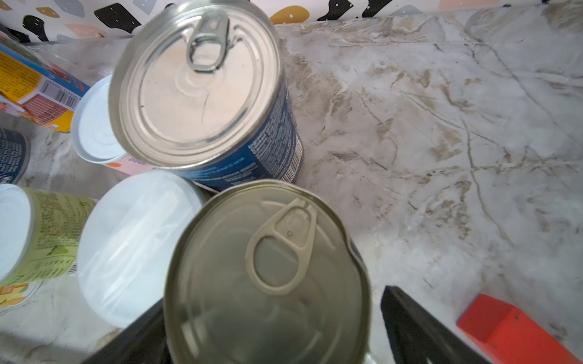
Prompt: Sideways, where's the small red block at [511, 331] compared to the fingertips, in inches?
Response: 5.0 in right.

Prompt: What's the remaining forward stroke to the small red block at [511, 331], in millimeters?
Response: 8 mm.

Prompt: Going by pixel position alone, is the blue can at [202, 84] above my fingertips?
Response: Yes.

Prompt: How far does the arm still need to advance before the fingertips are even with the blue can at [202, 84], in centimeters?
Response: 4.3 cm.

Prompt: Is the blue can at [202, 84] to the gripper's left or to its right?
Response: Left.

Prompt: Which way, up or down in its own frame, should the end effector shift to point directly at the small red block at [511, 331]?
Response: Down.

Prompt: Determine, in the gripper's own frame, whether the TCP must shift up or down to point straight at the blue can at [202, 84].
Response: Up.

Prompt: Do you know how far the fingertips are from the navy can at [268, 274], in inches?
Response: 1.3 in.

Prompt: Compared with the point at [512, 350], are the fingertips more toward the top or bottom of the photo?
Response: Top.

